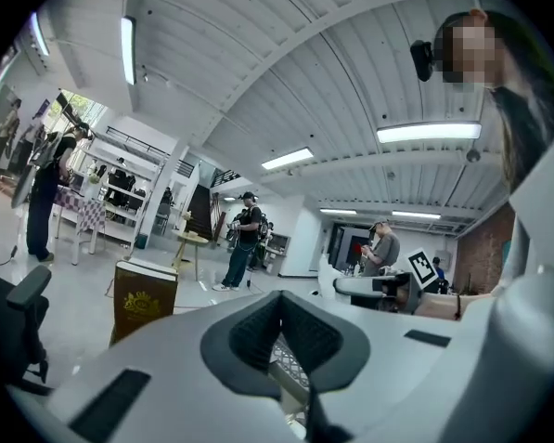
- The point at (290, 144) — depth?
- 2.47 metres
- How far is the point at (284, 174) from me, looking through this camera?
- 3.51 metres
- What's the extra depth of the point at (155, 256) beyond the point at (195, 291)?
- 0.48 metres
